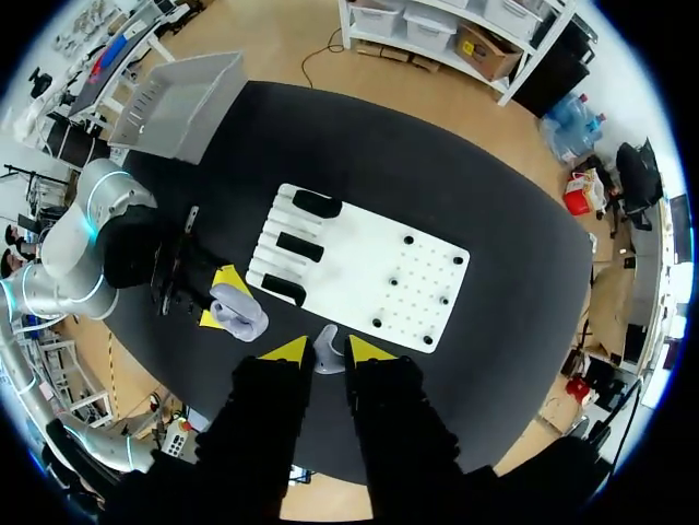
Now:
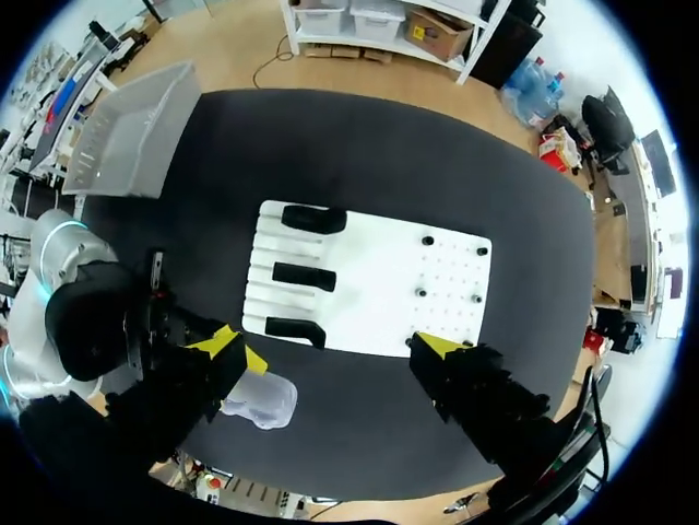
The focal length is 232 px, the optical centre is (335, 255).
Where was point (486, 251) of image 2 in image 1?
[462, 261]
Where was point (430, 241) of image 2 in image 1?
[411, 241]
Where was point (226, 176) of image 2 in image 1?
[257, 157]
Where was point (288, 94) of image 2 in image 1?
[321, 96]
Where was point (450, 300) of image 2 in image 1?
[419, 295]
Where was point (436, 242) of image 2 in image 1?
[416, 243]
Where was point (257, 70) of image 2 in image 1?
[307, 56]
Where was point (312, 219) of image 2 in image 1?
[316, 204]
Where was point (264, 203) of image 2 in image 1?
[283, 185]
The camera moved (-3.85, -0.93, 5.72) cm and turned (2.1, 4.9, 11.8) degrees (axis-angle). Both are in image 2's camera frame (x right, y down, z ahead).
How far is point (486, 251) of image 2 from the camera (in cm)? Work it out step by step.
In image 1: (462, 261)
Lens distortion: too large to triangulate
Depth ≈ 24.4 cm
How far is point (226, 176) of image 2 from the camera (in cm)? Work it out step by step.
In image 1: (257, 157)
Lens distortion: too large to triangulate
Depth ≈ 27.4 cm
